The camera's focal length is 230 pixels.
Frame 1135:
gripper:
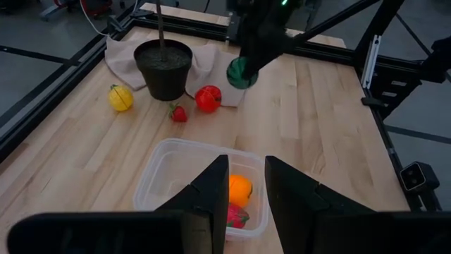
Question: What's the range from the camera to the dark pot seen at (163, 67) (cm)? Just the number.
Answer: 46.8

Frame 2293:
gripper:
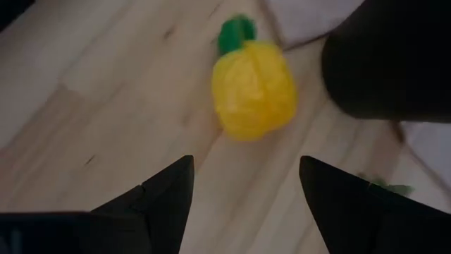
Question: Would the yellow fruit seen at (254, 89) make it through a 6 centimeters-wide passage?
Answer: yep

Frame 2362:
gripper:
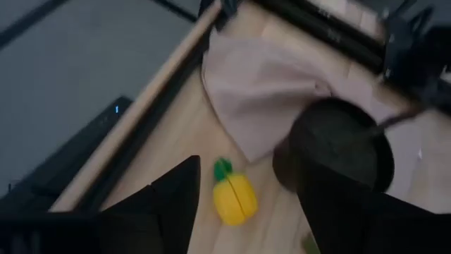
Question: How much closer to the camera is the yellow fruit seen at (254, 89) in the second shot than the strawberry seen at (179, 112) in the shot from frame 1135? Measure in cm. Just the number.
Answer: 36.1

